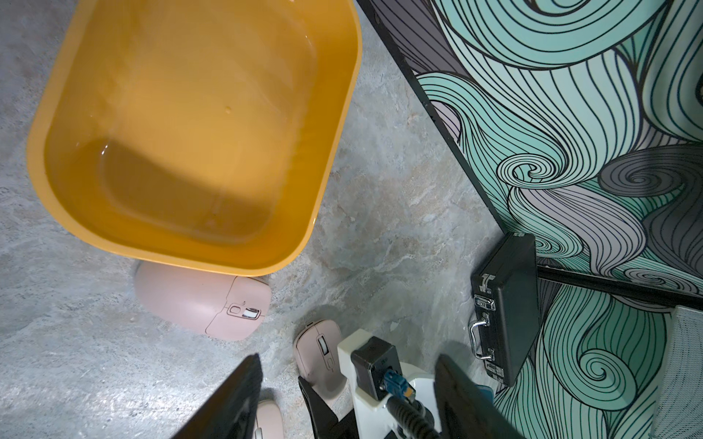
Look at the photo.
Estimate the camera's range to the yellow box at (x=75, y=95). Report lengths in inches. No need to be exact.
5
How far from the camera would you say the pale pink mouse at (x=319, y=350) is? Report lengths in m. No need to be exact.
0.29
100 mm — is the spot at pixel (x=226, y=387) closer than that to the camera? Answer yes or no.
Yes
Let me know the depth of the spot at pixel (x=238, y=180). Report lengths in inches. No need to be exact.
9
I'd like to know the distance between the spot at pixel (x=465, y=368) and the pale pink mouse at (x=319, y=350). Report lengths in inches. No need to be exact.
18
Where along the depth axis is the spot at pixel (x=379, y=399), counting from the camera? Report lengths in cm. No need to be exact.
19
